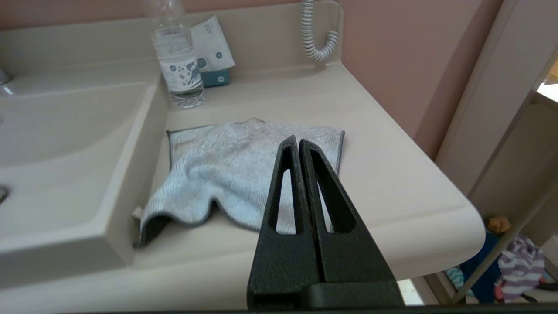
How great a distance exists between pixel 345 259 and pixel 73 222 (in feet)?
1.370

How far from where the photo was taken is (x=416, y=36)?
637mm

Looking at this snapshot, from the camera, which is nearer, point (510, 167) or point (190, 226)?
point (190, 226)

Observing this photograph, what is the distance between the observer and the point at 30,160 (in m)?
0.514

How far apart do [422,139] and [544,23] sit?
376 millimetres

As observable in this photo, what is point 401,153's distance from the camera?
0.388m

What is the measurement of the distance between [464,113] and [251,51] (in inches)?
22.66

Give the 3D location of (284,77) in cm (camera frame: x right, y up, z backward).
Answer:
(0.8, 16.8, -58.5)

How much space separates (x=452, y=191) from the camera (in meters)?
0.326

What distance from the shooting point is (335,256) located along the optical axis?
0.072 meters

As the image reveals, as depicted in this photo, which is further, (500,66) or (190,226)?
(500,66)

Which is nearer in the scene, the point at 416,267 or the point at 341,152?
the point at 416,267

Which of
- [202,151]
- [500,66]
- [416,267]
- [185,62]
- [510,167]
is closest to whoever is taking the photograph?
[416,267]

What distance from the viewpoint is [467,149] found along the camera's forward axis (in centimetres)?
74.2

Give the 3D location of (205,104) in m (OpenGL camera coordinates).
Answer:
(-0.139, 0.101, -0.523)

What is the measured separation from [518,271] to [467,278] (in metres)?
0.154

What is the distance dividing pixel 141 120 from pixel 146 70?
200 millimetres

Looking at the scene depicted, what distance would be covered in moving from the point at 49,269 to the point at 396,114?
2.526 ft

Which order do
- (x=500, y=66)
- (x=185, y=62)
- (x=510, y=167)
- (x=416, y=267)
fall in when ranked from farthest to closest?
(x=510, y=167) → (x=500, y=66) → (x=185, y=62) → (x=416, y=267)

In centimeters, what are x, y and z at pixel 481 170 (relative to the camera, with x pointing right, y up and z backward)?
(51.1, -3.1, -71.3)

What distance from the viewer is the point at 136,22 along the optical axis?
533mm

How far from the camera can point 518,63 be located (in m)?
0.582

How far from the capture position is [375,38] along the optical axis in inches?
24.65
